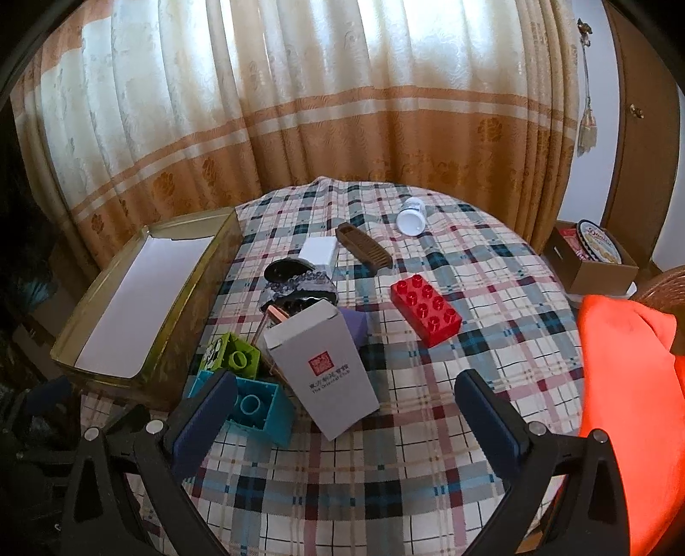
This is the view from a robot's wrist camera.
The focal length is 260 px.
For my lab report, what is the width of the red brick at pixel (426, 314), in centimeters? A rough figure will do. 3 centimeters
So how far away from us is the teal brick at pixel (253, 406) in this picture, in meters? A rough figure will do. 0.14 meters
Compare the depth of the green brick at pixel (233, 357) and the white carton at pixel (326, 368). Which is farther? the green brick
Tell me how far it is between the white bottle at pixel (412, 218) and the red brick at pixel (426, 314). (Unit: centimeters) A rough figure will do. 14 centimeters
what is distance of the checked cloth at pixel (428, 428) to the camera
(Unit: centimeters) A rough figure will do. 14 centimeters
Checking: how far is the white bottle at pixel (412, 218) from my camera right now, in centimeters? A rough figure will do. 29 centimeters
